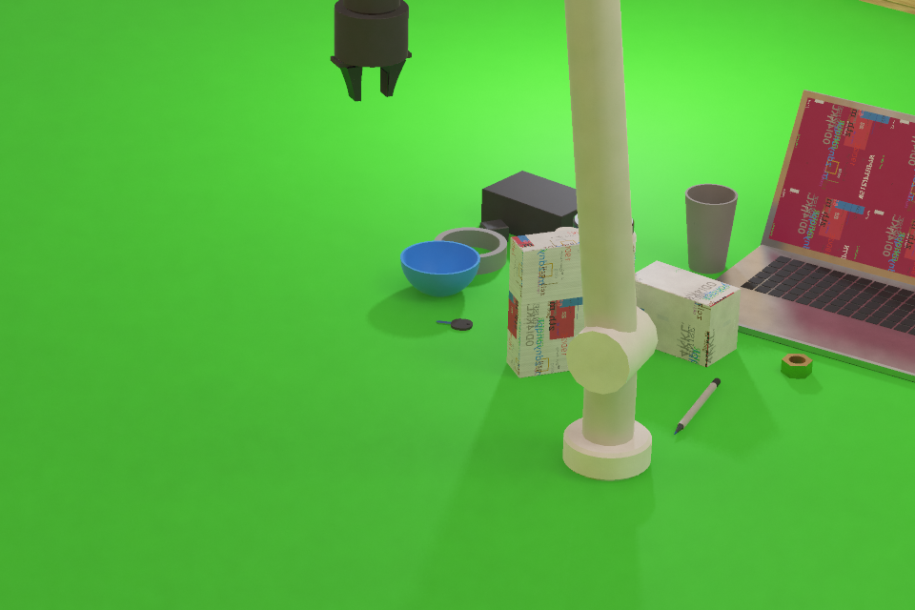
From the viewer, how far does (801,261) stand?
137.66 inches

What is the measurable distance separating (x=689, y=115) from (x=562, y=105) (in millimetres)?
186

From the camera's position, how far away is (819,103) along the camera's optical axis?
352.4cm

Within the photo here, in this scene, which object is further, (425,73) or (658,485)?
(425,73)

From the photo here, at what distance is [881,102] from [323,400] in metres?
1.244

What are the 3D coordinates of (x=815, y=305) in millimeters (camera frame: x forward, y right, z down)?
(3382, 444, 1)

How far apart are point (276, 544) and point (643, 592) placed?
390mm

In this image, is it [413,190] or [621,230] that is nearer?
[621,230]

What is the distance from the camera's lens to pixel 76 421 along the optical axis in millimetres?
3101

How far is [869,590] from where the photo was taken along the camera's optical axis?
280.9 cm

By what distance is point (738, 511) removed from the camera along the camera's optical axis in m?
2.949

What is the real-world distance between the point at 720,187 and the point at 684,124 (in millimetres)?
465

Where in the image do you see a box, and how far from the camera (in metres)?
(689, 313), 3.240 metres

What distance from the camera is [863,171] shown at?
3.487m

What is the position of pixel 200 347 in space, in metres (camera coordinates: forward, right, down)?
(3.274, -0.308, 0.051)

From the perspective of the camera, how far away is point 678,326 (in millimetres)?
3258

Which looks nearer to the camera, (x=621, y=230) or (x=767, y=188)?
(x=621, y=230)

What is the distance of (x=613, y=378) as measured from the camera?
2947mm

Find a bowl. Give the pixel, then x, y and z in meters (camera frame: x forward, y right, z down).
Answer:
[439,267], at (3.458, -0.022, -0.048)
